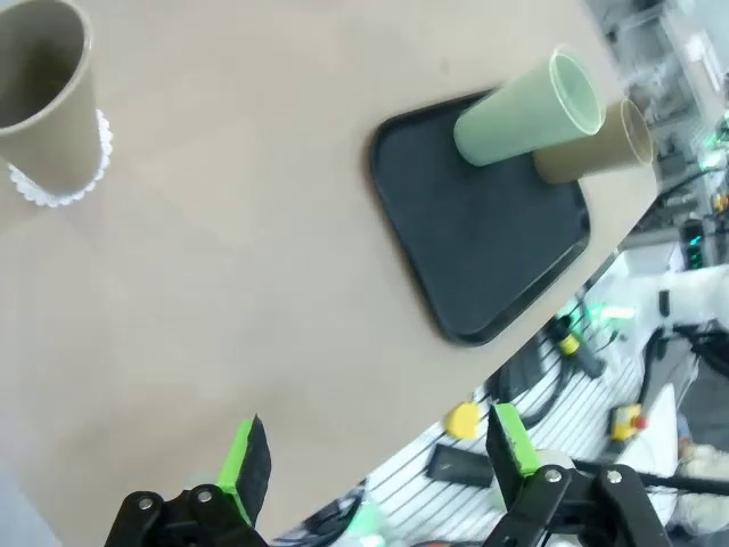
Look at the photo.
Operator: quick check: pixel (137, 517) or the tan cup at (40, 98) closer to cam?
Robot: pixel (137, 517)
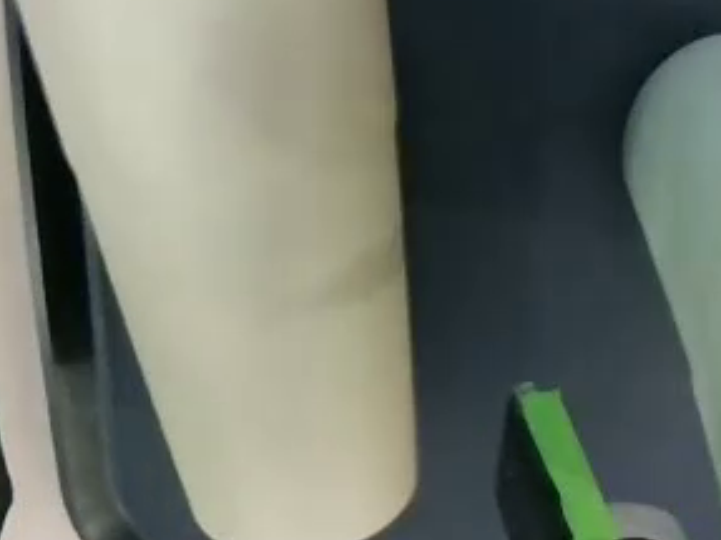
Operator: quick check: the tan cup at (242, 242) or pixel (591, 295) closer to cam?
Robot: tan cup at (242, 242)
